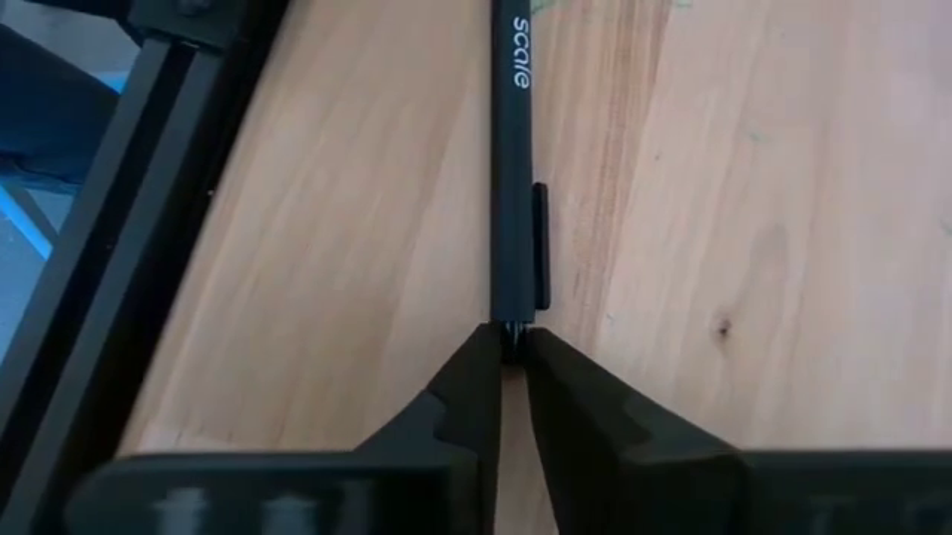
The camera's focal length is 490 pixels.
To bring the fingertips to the black frame rail at [100, 303], the gripper must move 0.093 m left, 0.011 m up and 0.000 m back.
